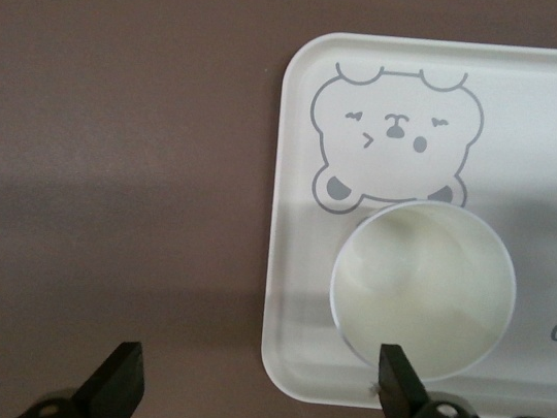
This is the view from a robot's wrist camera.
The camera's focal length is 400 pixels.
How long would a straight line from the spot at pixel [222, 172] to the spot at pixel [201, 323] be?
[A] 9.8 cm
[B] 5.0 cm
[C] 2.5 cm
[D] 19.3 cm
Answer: A
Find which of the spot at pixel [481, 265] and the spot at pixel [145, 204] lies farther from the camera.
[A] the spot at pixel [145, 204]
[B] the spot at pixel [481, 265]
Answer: A
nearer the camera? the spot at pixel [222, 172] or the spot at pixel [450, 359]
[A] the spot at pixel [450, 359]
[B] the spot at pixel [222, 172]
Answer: A
